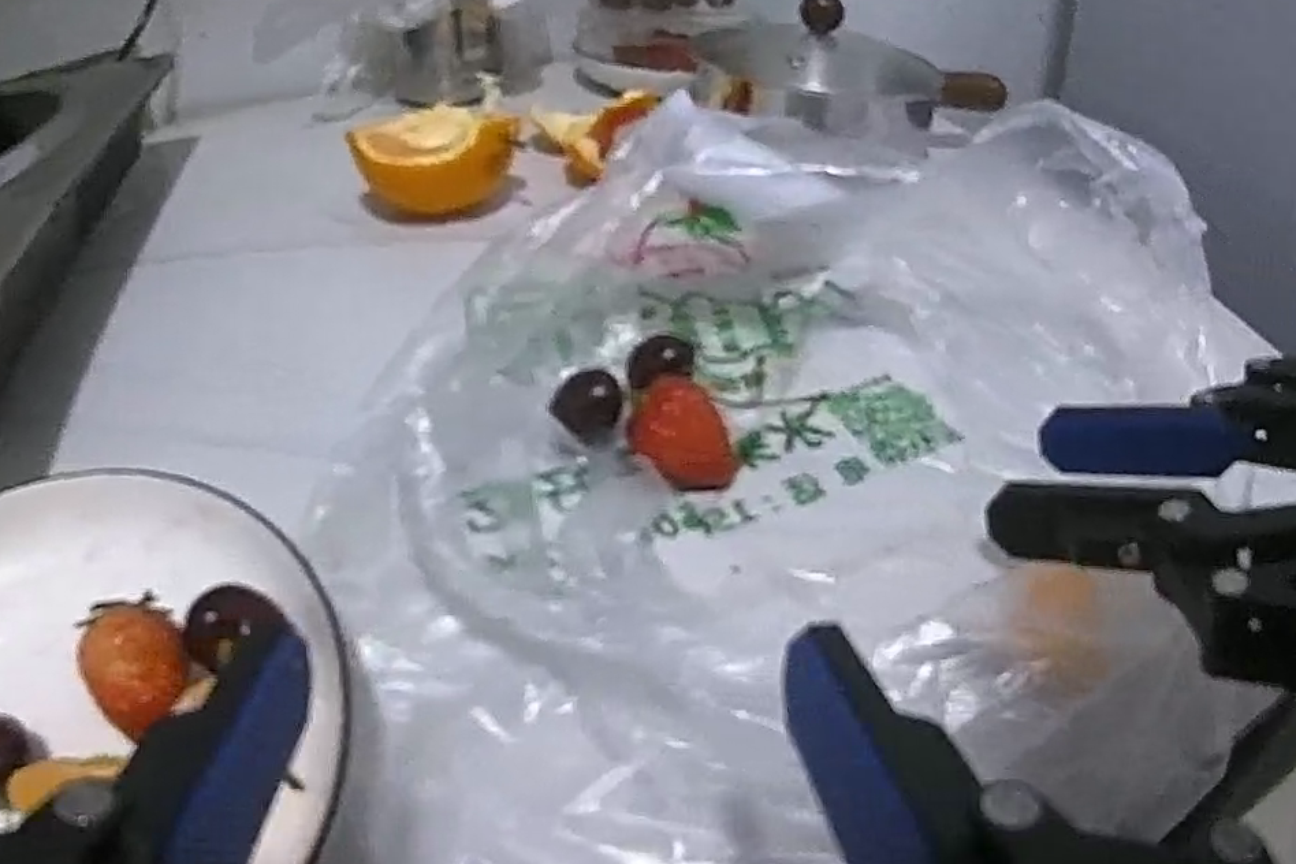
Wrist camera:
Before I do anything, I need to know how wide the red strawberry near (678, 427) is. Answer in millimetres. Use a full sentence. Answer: The red strawberry near (678, 427) is roughly 29 mm across.
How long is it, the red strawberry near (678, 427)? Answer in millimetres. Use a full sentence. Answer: The true length of the red strawberry near (678, 427), not its pixel size, is 41 mm.
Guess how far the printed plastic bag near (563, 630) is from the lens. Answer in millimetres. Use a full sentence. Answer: The printed plastic bag near (563, 630) is at a depth of 231 mm.
